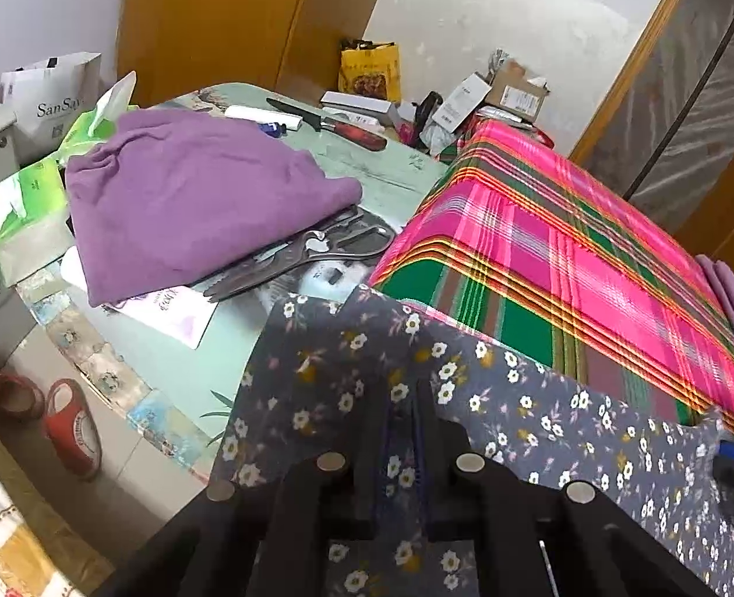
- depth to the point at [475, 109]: 1074 millimetres
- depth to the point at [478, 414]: 124 millimetres
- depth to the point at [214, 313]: 277 millimetres
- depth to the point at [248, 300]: 295 millimetres
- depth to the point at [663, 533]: 103 millimetres
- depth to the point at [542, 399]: 137 millimetres
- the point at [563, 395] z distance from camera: 141 millimetres
